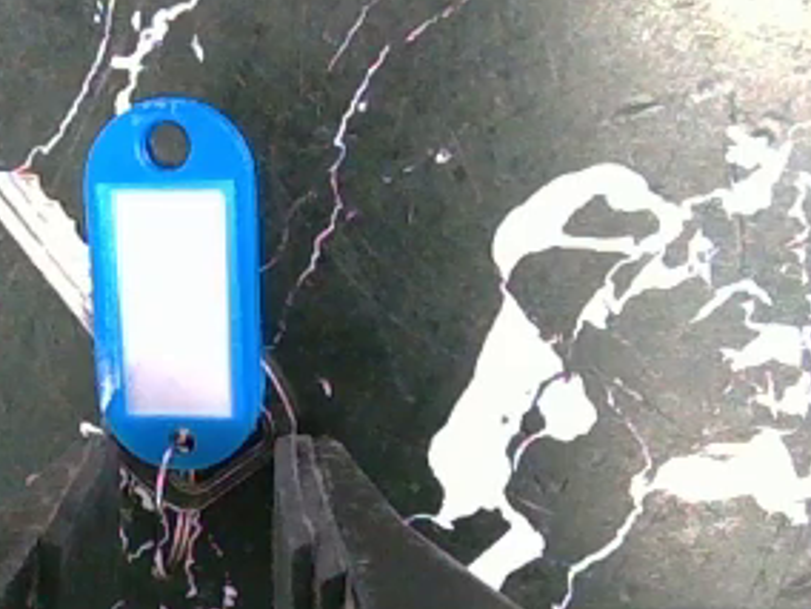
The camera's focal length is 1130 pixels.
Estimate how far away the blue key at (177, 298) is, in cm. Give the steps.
Physical span ≈ 4.5 cm
Edge pixels: (164, 97), (189, 477)
Apparent span = √((189 − 164)² + (477 − 97)²) = 381 px
Depth = focal length × physical span / apparent span = 1130 × 4.5 / 381 = 13.3 cm
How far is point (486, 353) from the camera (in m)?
0.14
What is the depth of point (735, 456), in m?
0.14
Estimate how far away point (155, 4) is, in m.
0.14
